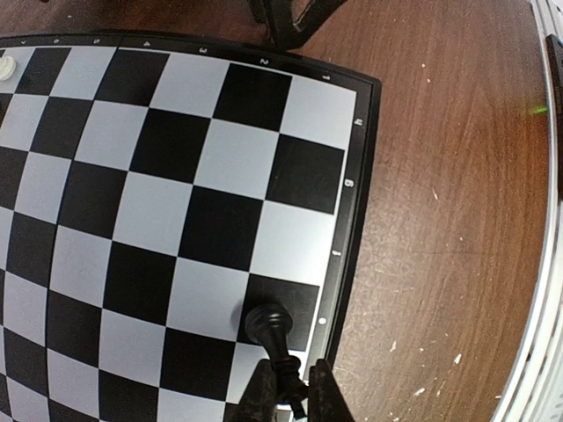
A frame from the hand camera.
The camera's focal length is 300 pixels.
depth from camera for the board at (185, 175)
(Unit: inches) 5
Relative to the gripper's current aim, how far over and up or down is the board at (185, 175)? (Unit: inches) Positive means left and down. (2, -2)
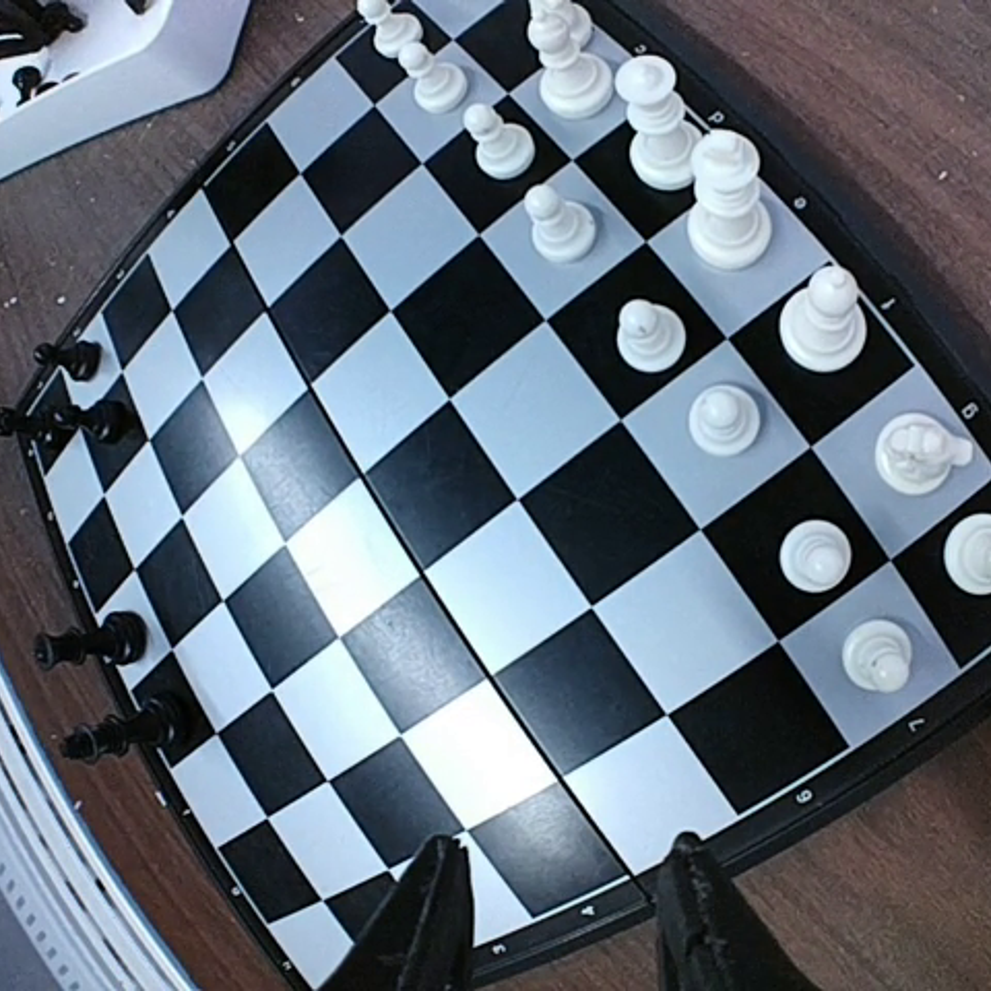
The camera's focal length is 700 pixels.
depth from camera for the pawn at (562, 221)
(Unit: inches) 6
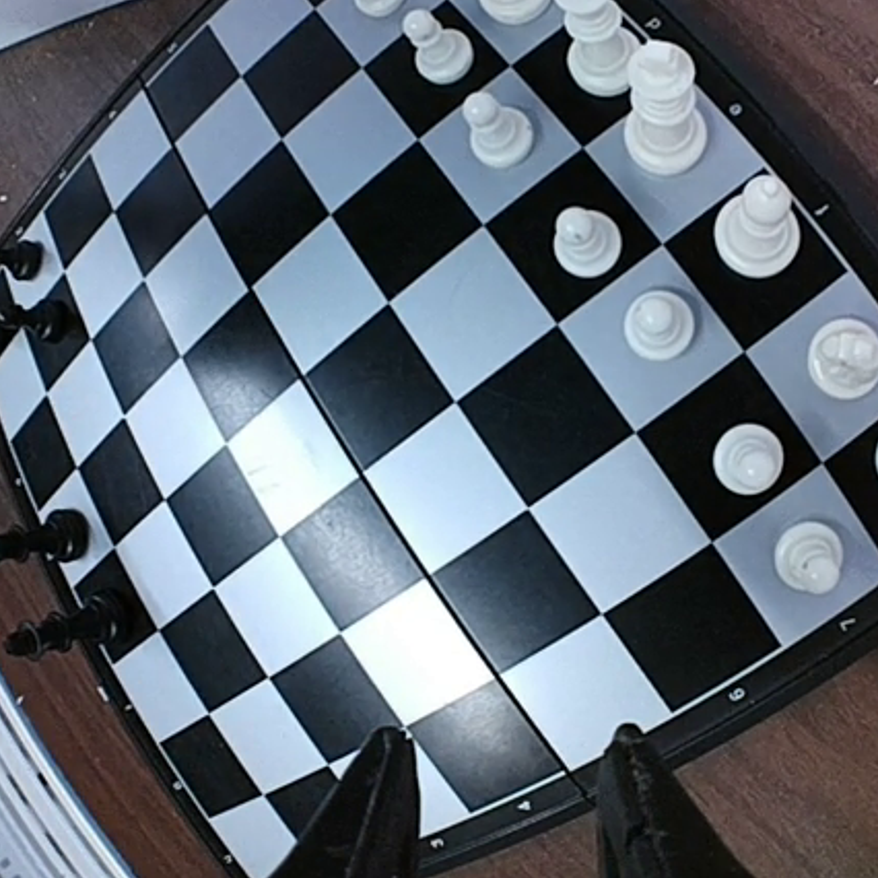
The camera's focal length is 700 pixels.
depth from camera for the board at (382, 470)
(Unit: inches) 7
